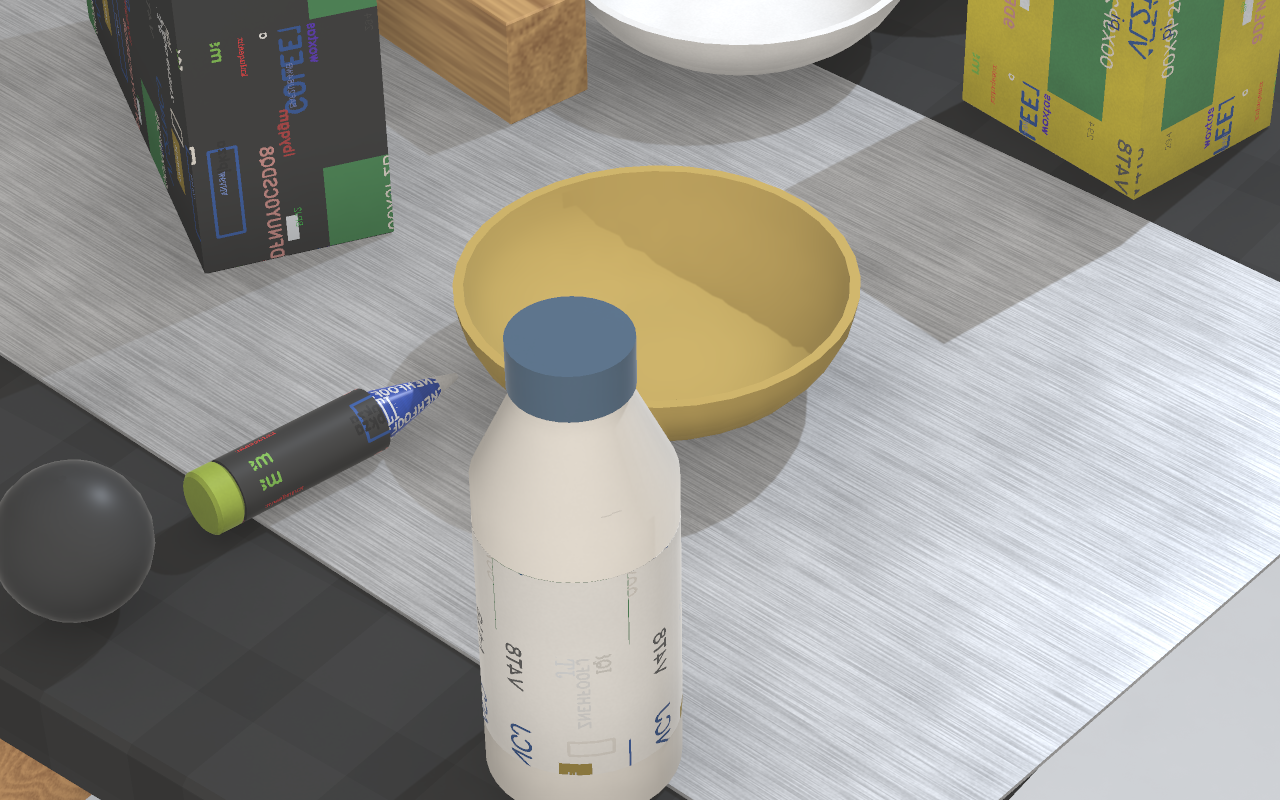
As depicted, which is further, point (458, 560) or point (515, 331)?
point (458, 560)

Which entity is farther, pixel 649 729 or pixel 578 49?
pixel 578 49

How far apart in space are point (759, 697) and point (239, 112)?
245mm

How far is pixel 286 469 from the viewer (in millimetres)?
865

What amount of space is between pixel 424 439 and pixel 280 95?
0.375 feet

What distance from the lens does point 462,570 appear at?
85.3 centimetres

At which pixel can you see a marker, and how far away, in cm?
(304,452), 86.8 cm

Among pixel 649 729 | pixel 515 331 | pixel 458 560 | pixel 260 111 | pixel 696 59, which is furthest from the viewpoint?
pixel 696 59

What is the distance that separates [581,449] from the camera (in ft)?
2.36

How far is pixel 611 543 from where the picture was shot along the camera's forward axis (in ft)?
2.39

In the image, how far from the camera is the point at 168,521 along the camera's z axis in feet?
2.86

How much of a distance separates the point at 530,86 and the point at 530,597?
12.36 inches

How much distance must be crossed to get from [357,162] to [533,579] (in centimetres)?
25.4

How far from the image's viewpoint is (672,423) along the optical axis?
860 millimetres

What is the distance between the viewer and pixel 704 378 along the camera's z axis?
910 millimetres

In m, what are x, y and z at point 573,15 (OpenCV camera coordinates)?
(-0.021, -0.122, 1.014)

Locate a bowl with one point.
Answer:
(682, 282)

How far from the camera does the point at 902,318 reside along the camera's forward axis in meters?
0.94

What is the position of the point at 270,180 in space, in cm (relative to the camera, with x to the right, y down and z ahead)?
(-10.9, -6.5, 94.7)
